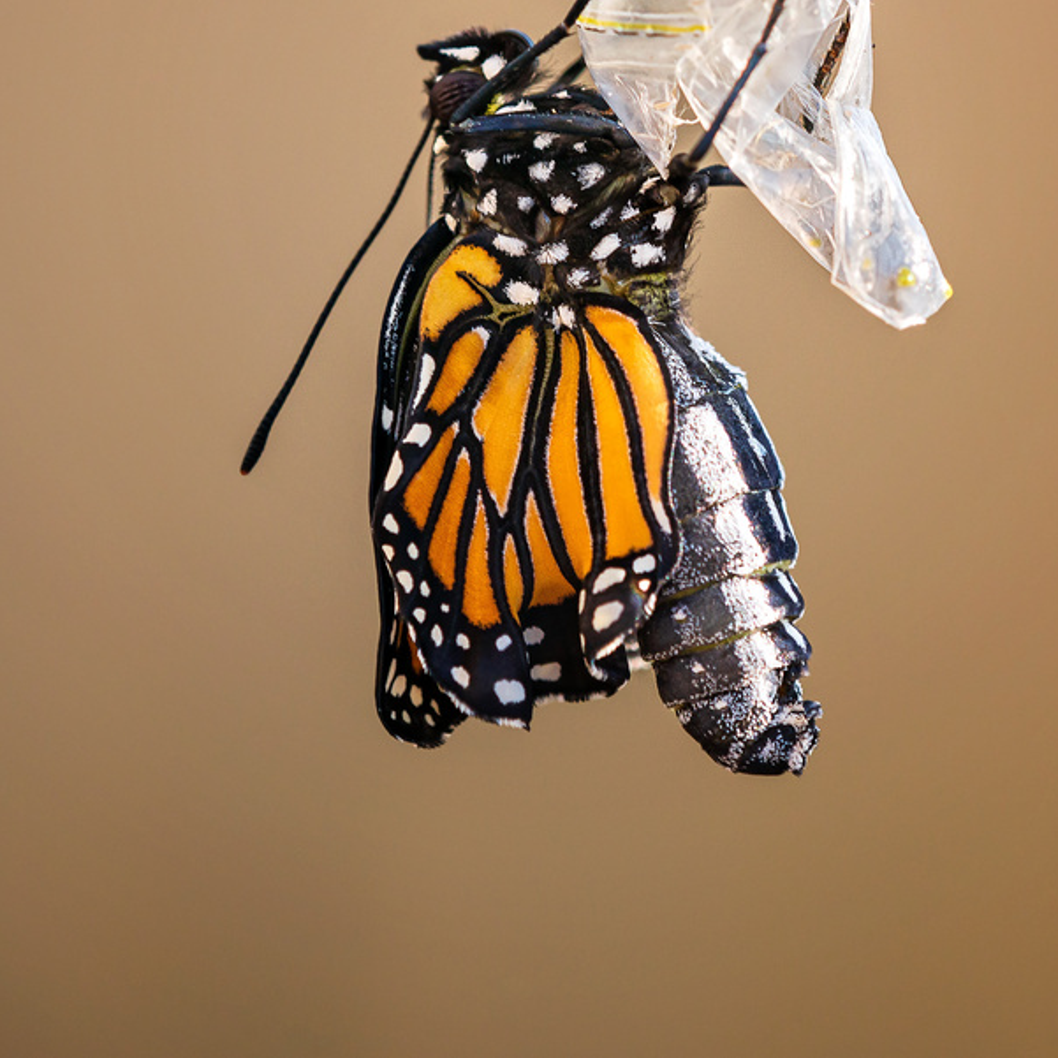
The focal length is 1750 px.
Question: What gripper opening do I need for the monarch butterfly at pixel <567, 442>? A rough figure will do.
Answer: 2cm

Question: If I'm looking through this camera, how far away is the monarch butterfly at pixel <567, 442>?
a) 12cm
b) 8cm
c) 19cm
d) 5cm
Answer: b

Question: How long is the monarch butterfly at pixel <567, 442>, measured along its longest visible side?
a) 2cm
b) 3cm
Answer: b

